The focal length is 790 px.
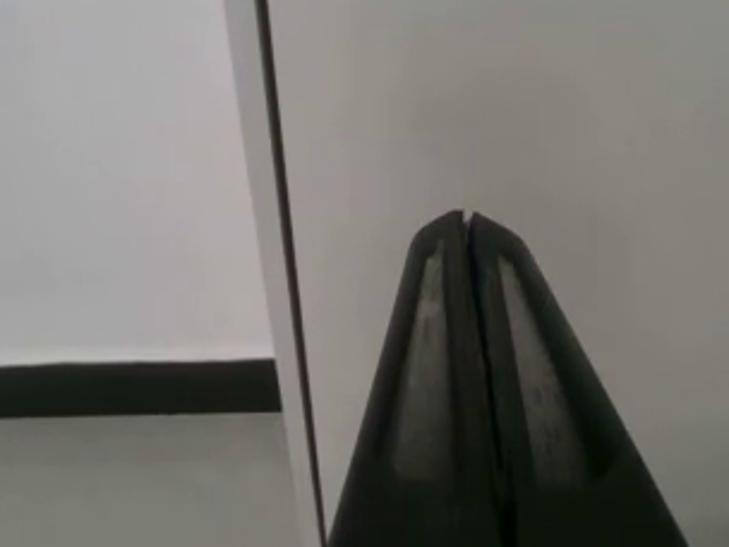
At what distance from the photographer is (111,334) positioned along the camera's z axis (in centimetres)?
71.1

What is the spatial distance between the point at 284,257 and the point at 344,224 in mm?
24

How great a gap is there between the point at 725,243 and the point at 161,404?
0.59 m

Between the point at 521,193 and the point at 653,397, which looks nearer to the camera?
the point at 521,193

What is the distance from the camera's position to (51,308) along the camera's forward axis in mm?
691

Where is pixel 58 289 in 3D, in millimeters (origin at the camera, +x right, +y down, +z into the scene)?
(-258, 13, 678)

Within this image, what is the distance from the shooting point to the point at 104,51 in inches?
21.12

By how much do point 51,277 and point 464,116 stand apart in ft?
1.69

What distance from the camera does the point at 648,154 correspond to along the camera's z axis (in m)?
0.26

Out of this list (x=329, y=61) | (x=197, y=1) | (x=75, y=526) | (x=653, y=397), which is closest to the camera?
(x=329, y=61)

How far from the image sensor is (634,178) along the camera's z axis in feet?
0.88

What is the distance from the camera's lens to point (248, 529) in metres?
0.69

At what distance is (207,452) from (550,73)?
58.9 cm

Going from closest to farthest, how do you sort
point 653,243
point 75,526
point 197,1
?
point 653,243 → point 197,1 → point 75,526

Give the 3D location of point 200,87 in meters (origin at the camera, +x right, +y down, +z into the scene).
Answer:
(-0.113, -0.129, 0.552)

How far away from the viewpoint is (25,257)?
0.66m

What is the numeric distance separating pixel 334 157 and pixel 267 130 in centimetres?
2.3

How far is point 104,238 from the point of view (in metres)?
0.64

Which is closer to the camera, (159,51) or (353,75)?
(353,75)

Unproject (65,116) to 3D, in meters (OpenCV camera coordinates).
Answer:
(-0.211, -0.111, 0.569)

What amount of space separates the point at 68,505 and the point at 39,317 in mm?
170

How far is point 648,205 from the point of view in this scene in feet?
0.90

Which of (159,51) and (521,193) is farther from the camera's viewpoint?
(159,51)
